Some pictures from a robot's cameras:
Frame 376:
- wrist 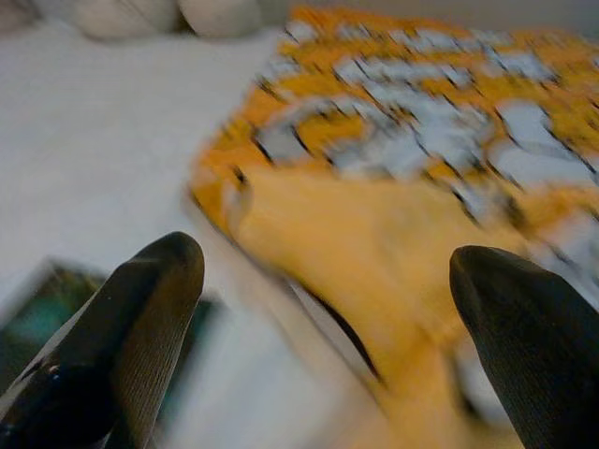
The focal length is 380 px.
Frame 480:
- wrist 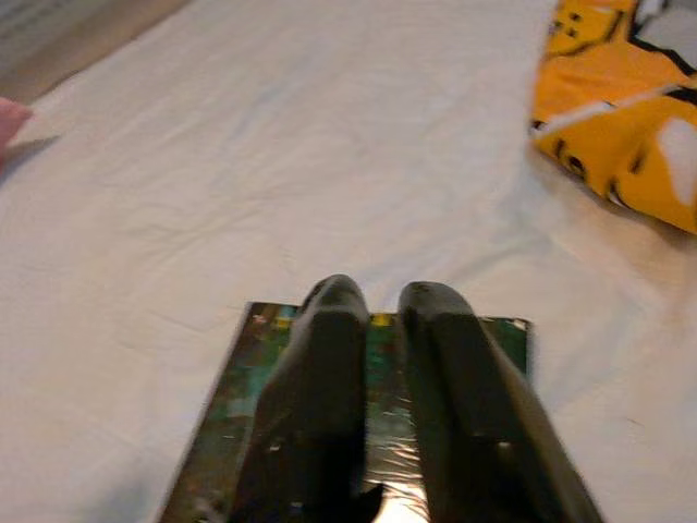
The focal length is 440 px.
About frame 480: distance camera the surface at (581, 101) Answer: 26.3cm
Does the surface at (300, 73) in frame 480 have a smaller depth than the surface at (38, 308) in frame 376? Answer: nope
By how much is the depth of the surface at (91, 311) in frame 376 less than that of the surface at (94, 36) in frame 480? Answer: 77.8cm
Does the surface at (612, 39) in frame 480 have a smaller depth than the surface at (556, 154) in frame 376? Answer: yep
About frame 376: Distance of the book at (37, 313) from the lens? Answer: 25.8cm
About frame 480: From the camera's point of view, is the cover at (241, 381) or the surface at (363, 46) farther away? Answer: the surface at (363, 46)
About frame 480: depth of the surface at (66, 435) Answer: 23.4cm
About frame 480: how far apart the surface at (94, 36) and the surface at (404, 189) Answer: 85.4cm
